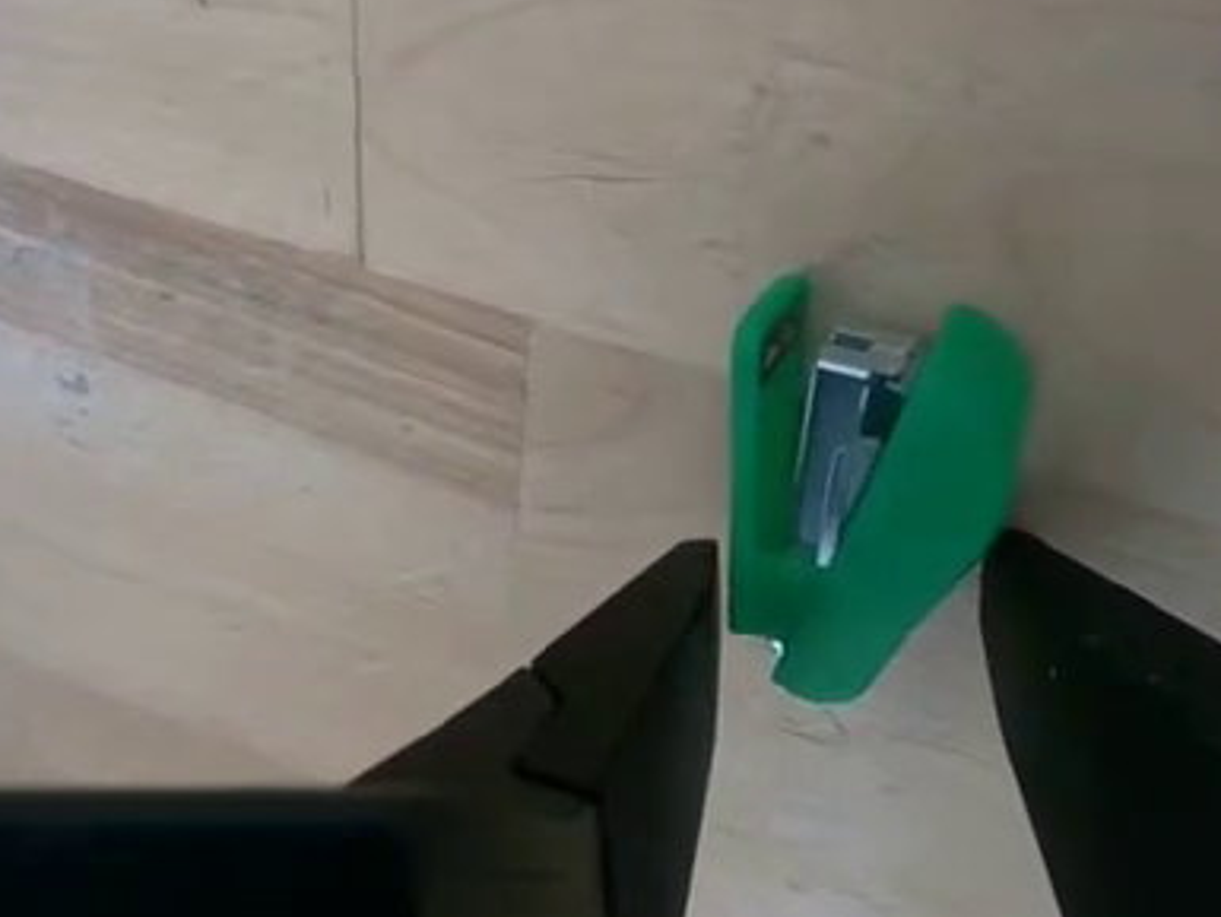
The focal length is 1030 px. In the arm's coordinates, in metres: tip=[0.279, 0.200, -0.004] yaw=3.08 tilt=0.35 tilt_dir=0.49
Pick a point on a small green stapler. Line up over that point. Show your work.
Small green stapler: at (867, 487)
Spot straight below the gripper: (851, 575)
Gap right in the image ~ 0.003 m
Gap up in the image ~ 0.018 m
Image right, in the arm's axes = (cos(yaw), sin(yaw)) = (cos(3.08), sin(3.08)) = (-0.998, 0.062)
Image up, in the arm's axes = (-sin(yaw), cos(yaw)) = (-0.062, -0.998)
Move = gap right * image right + gap up * image up = 0.003 * (-0.998, 0.062) + 0.018 * (-0.062, -0.998) = (-0.004, -0.018) m
New position = tip + move = (0.279, 0.200) + (-0.004, -0.018) = (0.275, 0.182) m
Length of the move = sqrt((-0.004)**2 + (-0.018)**2) = 0.018 m
Lined up already (within 0.02 m)? 0.018 < 0.02, so yes
